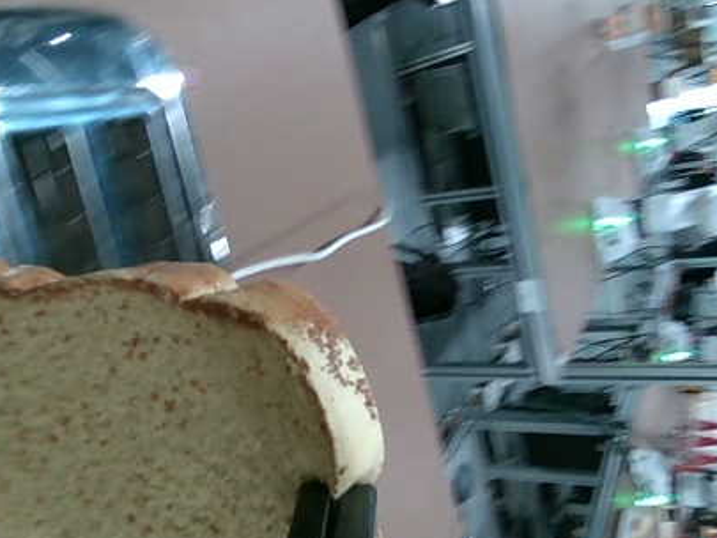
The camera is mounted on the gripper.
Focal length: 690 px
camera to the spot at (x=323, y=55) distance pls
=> 32.5 inches
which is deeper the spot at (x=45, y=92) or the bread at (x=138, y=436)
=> the spot at (x=45, y=92)
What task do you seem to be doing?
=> Handling bread near a toaster, probably to toast it.
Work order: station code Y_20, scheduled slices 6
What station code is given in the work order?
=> Y_20
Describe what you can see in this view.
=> A slice of bread is held at its edge by dark gripper fingers, in front of a shiny toaster on a pinkish surface. A white cord runs across the surface beside the toaster. In the blurry background there are metal frames, cluttered equipment and several green lights.
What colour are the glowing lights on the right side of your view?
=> The glowing lights are mostly green.
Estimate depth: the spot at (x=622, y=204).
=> 81.9 inches
